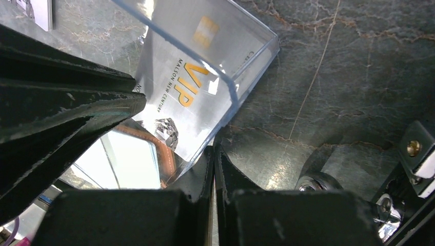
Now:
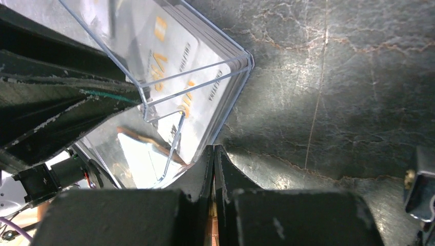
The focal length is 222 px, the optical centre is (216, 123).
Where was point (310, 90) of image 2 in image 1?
[308, 68]
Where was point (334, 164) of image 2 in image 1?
[317, 134]
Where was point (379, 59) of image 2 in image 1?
[378, 45]
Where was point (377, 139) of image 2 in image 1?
[359, 112]
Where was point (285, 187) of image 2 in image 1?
[266, 156]
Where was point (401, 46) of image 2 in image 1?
[398, 36]
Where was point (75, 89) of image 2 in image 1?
moved
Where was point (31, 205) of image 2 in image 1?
out of view
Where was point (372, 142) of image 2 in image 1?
[355, 115]
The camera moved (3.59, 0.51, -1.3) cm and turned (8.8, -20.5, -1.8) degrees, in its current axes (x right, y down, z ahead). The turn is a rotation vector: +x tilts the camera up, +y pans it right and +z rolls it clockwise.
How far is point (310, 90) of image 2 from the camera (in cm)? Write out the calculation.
Same point in image 1: (308, 68)
Lens distortion: small
With the camera's turn undone = (308, 68) rotated by (-8.8, 20.5, 1.8) degrees = (420, 99)
Parallax in x = 420 - 310 = 110 px
Pixels from centre = 420 - 216 = 204 px
Depth = (focal length * move right - pixels from centre * move ahead) / parallax = (222 * 3.59 - 204 * (-1.3)) / 110 = (796.98 - (-265.2)) / 110 = 1062.18 / 110 = 9.7 cm
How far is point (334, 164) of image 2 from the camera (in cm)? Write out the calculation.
Same point in image 1: (317, 134)
Lens distortion: small
With the camera's turn undone = (317, 134) rotated by (-8.8, 20.5, 1.8) degrees = (441, 183)
Parallax in x = 441 - 334 = 107 px
Pixels from centre = 441 - 216 = 225 px
Depth = (focal length * move right - pixels from centre * move ahead) / parallax = (222 * 3.59 - 225 * (-1.3)) / 107 = (796.98 - (-292.5)) / 107 = 1089.48 / 107 = 10.2 cm
